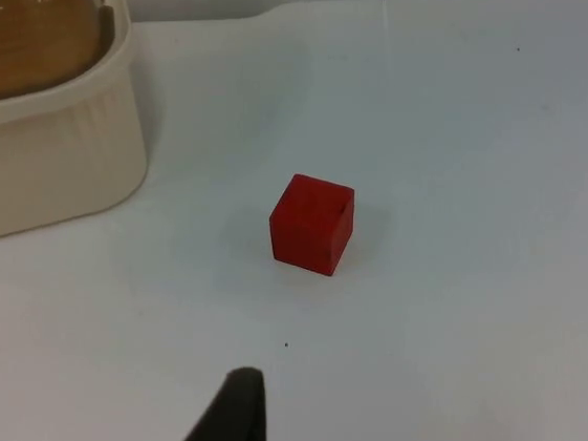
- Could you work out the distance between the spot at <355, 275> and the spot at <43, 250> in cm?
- ~24.7 cm
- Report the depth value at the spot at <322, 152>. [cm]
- ~57.2 cm
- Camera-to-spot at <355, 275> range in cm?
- ~47.6 cm
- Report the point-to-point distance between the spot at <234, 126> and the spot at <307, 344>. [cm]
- ~25.0 cm
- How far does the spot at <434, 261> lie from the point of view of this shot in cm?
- ~48.1 cm
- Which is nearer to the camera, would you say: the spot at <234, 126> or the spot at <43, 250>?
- the spot at <43, 250>
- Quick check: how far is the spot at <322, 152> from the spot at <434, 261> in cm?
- ~15.2 cm
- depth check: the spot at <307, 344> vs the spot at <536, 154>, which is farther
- the spot at <536, 154>
